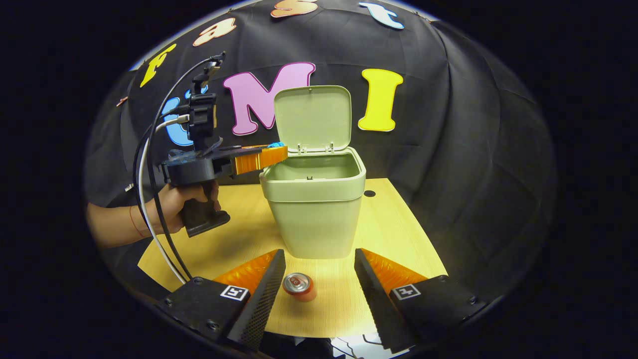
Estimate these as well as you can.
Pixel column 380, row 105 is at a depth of 49 centimeters.
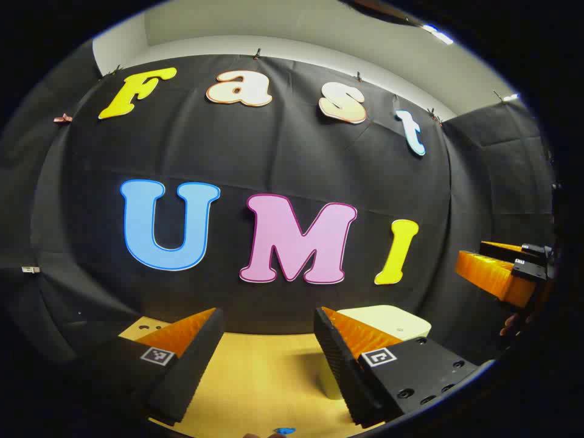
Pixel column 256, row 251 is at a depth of 56 centimeters.
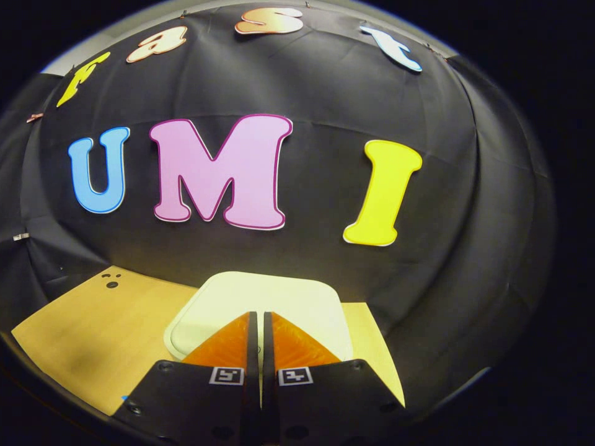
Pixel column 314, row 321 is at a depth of 21 centimeters.
